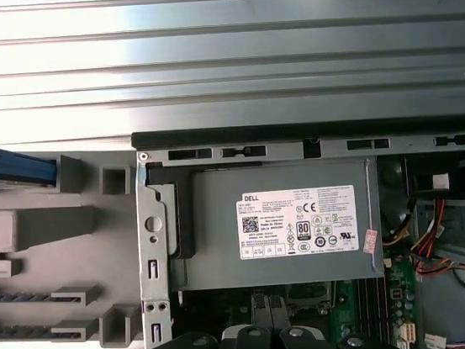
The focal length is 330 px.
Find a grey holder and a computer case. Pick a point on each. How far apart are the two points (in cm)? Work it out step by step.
Grey holder: at (60, 231), depth ~ 29.7 cm
Computer case: at (154, 231), depth ~ 20.1 cm
Gap in the image plane ~ 11.1 cm
Depth gap = 29.7 - 20.1 = 9.6 cm
Total distance = sqrt(gap in the image plane**2 + depth gap**2) = sqrt(11.1**2 + 9.6**2) = 14.7 cm
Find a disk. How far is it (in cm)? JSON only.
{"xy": [13, 167], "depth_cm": 27.0}
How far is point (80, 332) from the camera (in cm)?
33.7
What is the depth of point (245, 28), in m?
0.382
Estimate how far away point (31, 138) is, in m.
0.372
